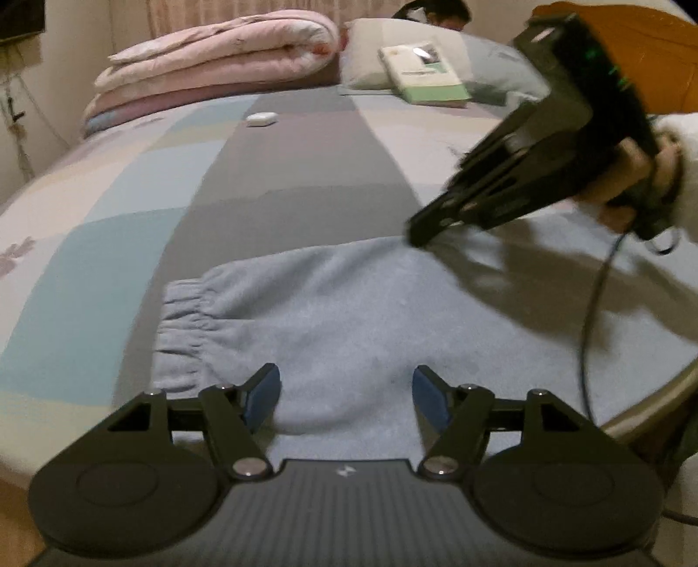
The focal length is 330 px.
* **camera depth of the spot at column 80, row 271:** 24 cm
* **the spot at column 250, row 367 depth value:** 15 cm
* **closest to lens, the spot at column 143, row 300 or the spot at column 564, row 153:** The spot at column 564, row 153
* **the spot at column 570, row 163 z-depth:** 12 cm
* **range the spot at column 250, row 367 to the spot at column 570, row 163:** 19 cm
